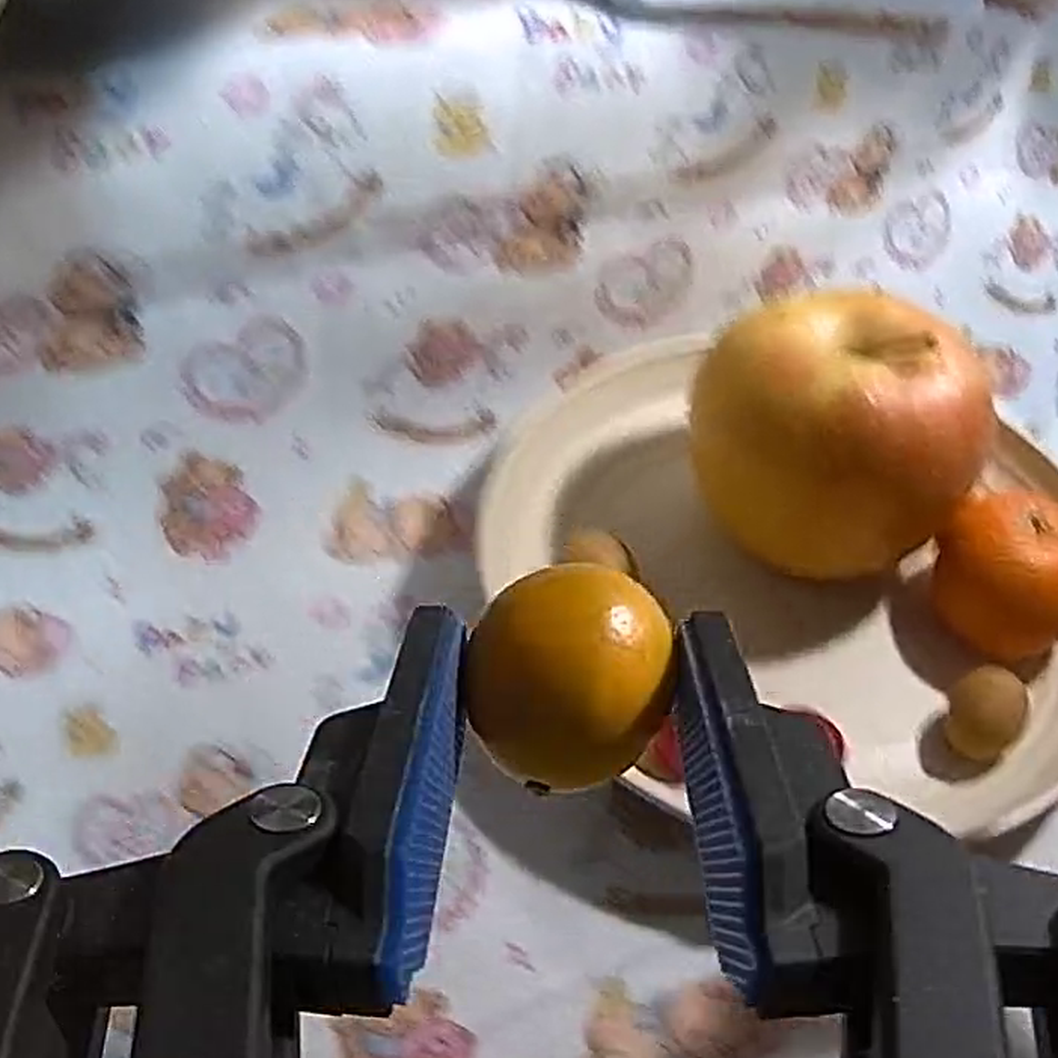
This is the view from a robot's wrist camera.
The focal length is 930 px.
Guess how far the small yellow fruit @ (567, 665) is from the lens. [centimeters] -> That's 11.0 centimeters.
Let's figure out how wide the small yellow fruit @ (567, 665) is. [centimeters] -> About 2.7 centimeters across.
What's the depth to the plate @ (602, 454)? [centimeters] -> About 30.1 centimeters from the camera.
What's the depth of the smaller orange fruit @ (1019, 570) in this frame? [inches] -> Somewhere near 9.1 inches.
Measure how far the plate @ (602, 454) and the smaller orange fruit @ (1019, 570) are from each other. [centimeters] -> ~13.7 centimeters
